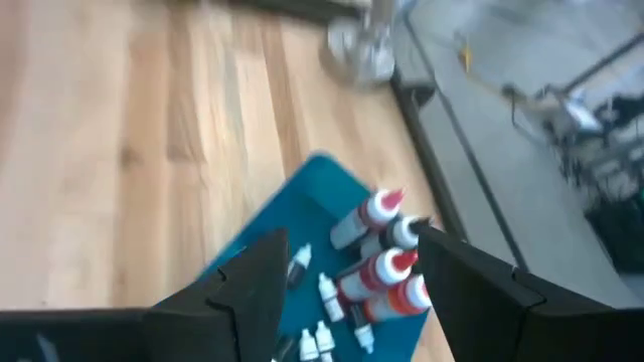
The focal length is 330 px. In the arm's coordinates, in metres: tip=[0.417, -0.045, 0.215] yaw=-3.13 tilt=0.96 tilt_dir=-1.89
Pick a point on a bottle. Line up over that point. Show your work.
Bottle: at (372, 215)
Going straight down, the gripper lands at: (224, 321)
Gap right in the picture ≈ 0.111 m
Gap up in the picture ≈ 0.092 m
Picture right, in the arm's axes = (cos(yaw), sin(yaw)) = (cos(-3.13), sin(-3.13)) = (-1.000, -0.012)
Picture up, in the arm's axes = (-sin(yaw), cos(yaw)) = (0.012, -1.000)
Move = gap right * picture right + gap up * picture up = 0.111 * (-1.000, -0.012) + 0.092 * (0.012, -1.000) = (-0.110, -0.093) m
Goal = tip + move = (0.417, -0.045) + (-0.110, -0.093) = (0.307, -0.138) m
Length of the move = sqrt((-0.110)^2 + (-0.093)^2) = 0.144 m
Already lined up (within 0.02 m)? 0.144 >= 0.02, so no
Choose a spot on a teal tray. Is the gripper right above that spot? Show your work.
Teal tray: at (323, 192)
Going straight down, the gripper lands at: (224, 321)
Gap right in the picture ≈ 0.090 m
Gap up in the picture ≈ 0.144 m
Picture right, in the arm's axes = (cos(yaw), sin(yaw)) = (cos(-3.13), sin(-3.13)) = (-1.000, -0.012)
Picture up, in the arm's axes = (-sin(yaw), cos(yaw)) = (0.012, -1.000)
Move = gap right * picture right + gap up * picture up = 0.090 * (-1.000, -0.012) + 0.144 * (0.012, -1.000) = (-0.088, -0.145) m
Goal = tip + move = (0.417, -0.045) + (-0.088, -0.145) = (0.329, -0.190) m
Length of the move = sqrt((-0.088)^2 + (-0.145)^2) = 0.170 m
Lined up (within 0.02 m)? 0.170 >= 0.02, so no
